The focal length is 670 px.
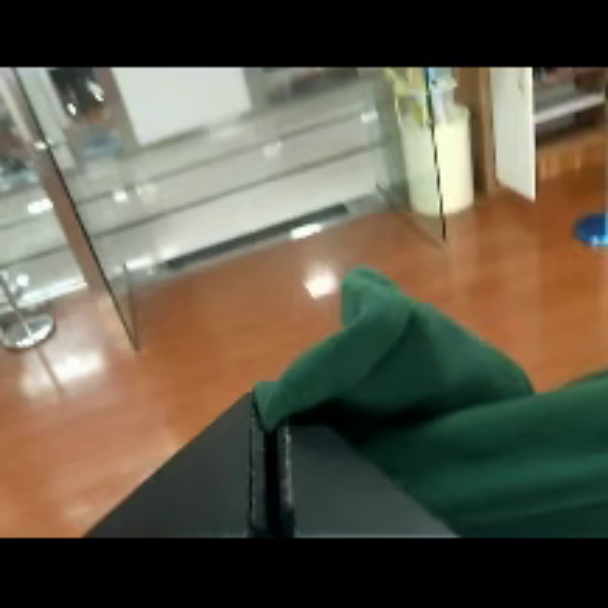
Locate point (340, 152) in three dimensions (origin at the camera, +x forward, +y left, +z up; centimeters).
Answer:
(237.1, -12.7, 53.0)

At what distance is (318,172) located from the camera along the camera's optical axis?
7.806 feet

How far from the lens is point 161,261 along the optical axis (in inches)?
92.22

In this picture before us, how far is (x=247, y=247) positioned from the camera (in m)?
2.408

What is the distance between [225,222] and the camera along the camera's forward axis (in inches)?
92.82

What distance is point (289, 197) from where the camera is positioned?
238.9 centimetres

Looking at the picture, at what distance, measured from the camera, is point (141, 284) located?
7.710ft

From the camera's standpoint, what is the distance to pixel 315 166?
93.09 inches

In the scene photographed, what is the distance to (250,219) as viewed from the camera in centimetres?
238.1

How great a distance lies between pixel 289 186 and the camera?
7.777ft
